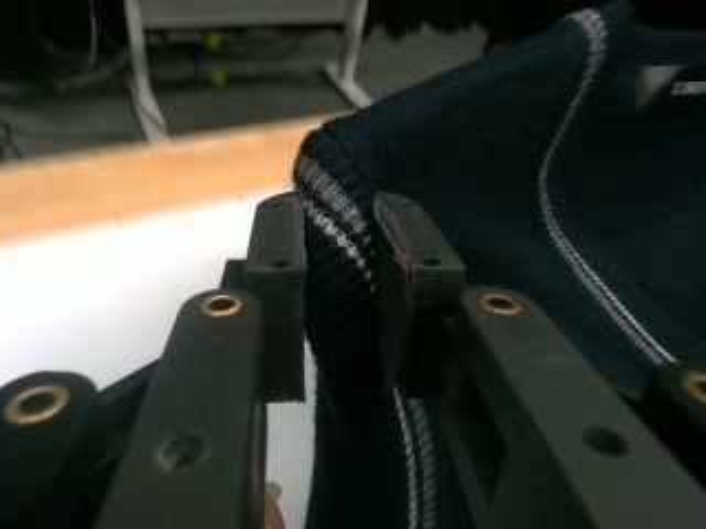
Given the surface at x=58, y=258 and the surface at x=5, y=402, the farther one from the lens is the surface at x=58, y=258.
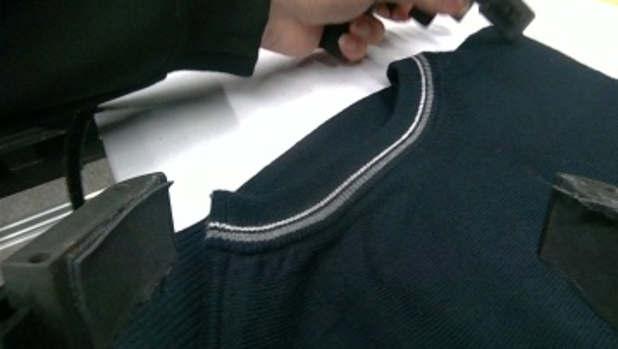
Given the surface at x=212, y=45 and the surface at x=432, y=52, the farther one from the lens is the surface at x=432, y=52.
